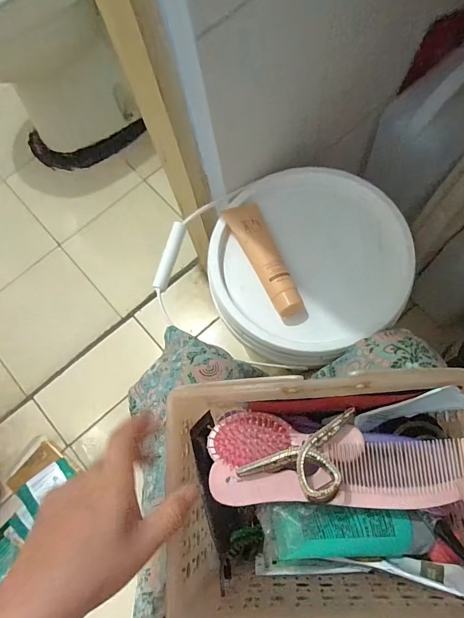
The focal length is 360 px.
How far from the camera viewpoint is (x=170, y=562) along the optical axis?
25.0cm

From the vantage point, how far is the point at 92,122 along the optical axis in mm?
1148

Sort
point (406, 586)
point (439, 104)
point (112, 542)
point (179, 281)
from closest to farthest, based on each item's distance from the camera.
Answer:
point (112, 542)
point (406, 586)
point (439, 104)
point (179, 281)

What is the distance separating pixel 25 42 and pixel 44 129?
19.4 cm

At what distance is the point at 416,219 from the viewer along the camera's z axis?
0.756 meters

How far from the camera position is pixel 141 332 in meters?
0.920

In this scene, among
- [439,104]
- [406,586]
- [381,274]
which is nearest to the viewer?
[406,586]

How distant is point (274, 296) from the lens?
495mm

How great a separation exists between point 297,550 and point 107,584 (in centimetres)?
13.5

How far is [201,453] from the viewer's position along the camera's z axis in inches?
12.03

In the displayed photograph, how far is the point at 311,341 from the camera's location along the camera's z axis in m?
0.497

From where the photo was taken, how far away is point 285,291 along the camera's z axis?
1.617 feet

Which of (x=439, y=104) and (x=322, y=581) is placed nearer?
(x=322, y=581)

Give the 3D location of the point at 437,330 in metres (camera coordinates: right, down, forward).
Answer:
(0.480, 0.054, 0.796)

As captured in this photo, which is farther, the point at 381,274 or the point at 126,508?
the point at 381,274

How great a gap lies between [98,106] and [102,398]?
0.820 meters

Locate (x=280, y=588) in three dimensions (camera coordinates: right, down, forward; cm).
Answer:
(3.9, 22.8, 26.2)

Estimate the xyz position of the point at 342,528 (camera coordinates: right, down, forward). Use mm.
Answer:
(91, 182, 268)

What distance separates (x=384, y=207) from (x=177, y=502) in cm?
47.3

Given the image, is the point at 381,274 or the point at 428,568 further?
the point at 381,274

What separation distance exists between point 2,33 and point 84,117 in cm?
22.2

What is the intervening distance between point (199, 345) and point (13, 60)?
0.978 m

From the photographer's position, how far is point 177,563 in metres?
0.255
